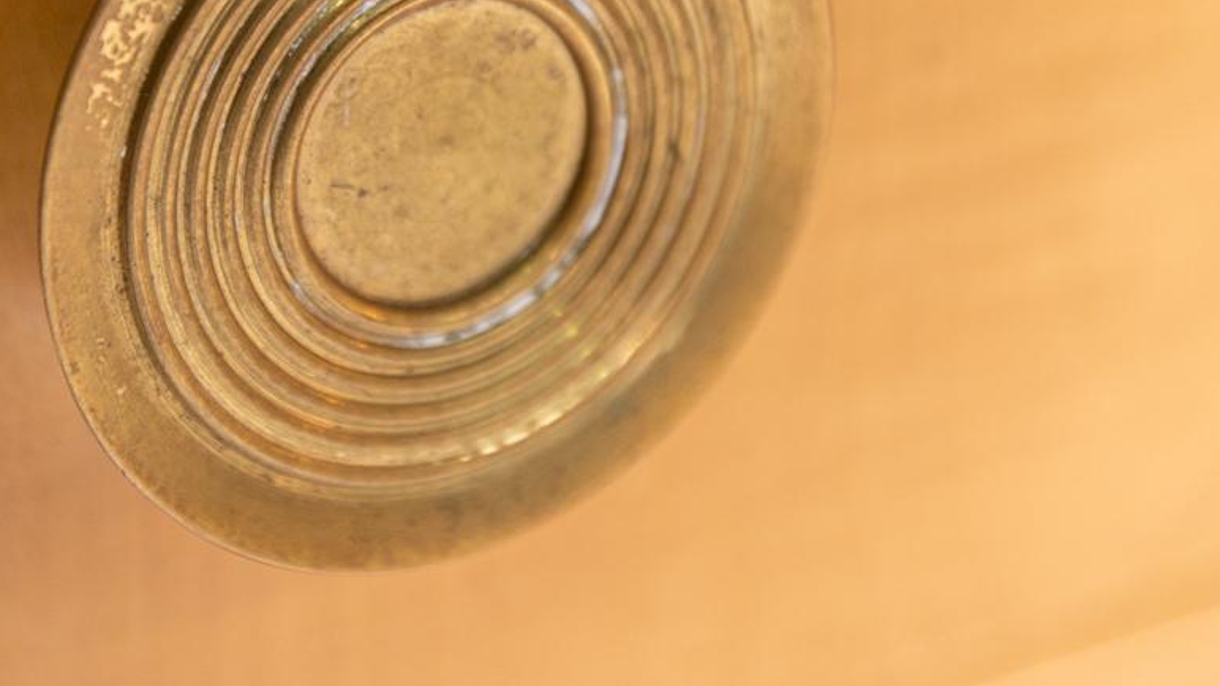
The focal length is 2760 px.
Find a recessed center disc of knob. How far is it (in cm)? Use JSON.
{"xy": [440, 150], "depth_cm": 17.3}
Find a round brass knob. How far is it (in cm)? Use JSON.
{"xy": [433, 146], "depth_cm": 17.3}
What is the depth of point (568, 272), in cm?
17.9
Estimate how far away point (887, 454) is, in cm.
22.4
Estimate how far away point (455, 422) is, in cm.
17.7
